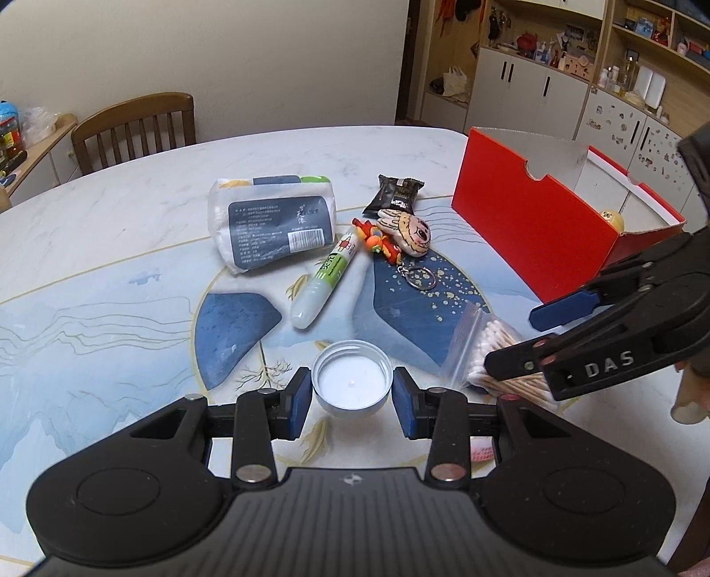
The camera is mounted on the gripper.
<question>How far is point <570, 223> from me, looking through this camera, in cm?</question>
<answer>23.6</answer>
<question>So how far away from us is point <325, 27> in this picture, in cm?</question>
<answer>92.3</answer>
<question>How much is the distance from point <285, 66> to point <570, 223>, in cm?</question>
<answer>115.5</answer>
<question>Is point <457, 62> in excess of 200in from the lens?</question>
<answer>no</answer>
